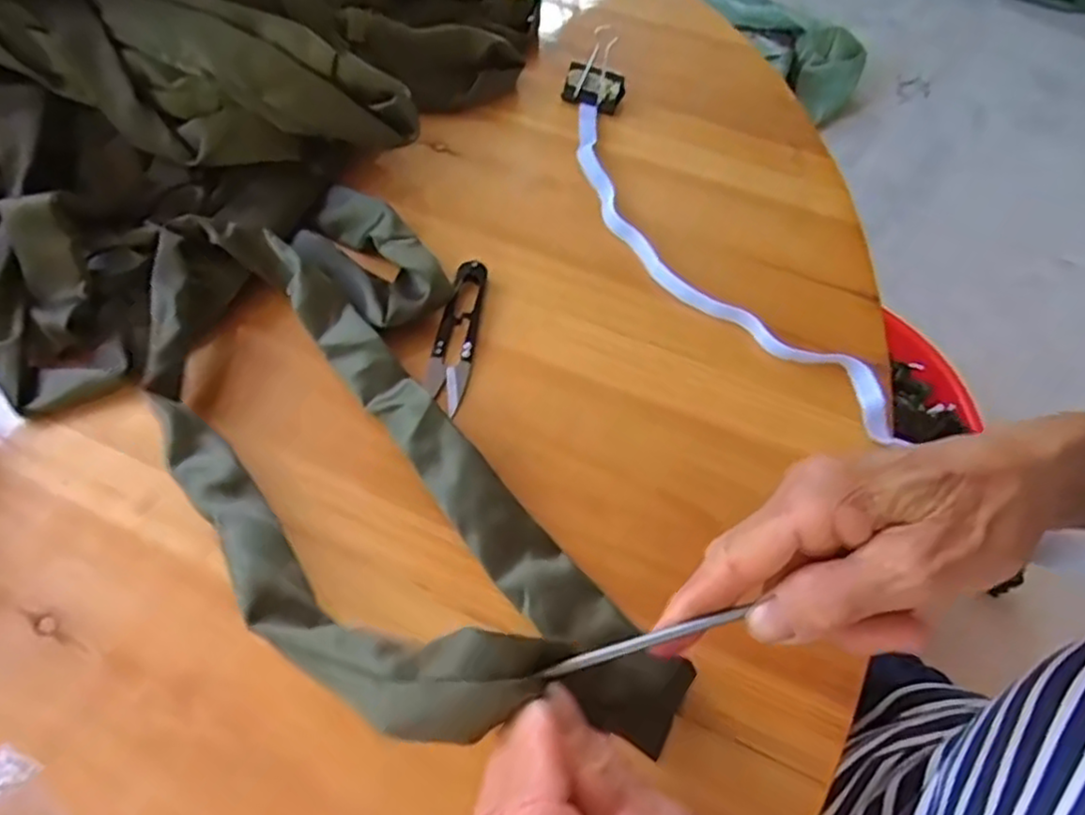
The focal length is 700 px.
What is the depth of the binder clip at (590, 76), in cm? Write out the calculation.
Endpoints: (599, 39), (599, 112)
True size ≈ 5.3 cm
Size in pixels = 112 - 39 = 73 px
Distance from the camera = focal length * true size / size in pixels = 700 * 5.3 / 73 = 50.8 cm
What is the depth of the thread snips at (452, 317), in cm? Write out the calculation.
Endpoints: (484, 264), (445, 409)
True size ≈ 8.5 cm
Size in pixels = sqrt((484 - 445)^2 + (409 - 264)^2) = 150 px
Distance from the camera = focal length * true size / size in pixels = 700 * 8.5 / 150 = 39.7 cm
